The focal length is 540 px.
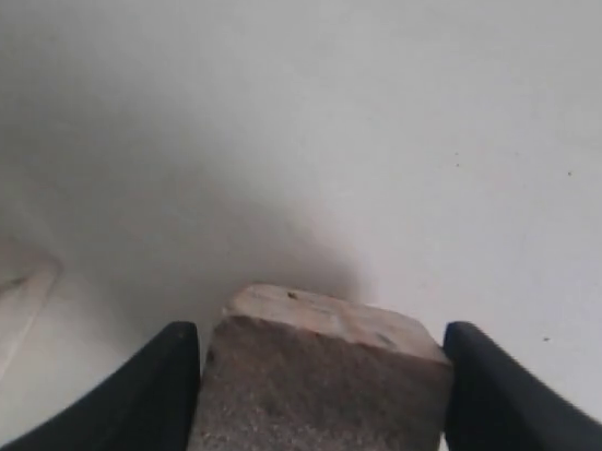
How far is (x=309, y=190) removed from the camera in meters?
0.156

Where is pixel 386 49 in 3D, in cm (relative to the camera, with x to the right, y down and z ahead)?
(2.4, -5.0, 15.3)

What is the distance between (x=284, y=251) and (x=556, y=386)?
0.091m

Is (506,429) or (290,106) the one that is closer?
(506,429)

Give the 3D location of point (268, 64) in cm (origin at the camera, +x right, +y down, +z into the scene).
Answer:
(-0.9, -4.6, 15.3)

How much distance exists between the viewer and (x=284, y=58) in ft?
0.500

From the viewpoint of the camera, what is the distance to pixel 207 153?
0.155m

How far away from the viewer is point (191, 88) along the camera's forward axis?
0.153m

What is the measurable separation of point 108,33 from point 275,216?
0.227 ft

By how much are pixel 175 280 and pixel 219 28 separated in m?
0.073

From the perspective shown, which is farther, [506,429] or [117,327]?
[117,327]

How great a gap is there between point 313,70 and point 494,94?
0.173 ft

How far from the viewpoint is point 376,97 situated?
0.504ft

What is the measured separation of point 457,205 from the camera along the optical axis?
15.7cm

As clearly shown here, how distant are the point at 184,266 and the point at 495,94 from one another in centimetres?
10.3

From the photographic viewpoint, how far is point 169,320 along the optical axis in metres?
0.160

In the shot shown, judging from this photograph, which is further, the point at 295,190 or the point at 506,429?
the point at 295,190

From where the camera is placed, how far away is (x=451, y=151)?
0.508 feet

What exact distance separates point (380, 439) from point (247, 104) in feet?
0.315

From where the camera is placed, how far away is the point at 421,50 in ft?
0.501

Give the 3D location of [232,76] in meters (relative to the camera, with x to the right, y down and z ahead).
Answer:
(-0.020, -0.042, 0.153)
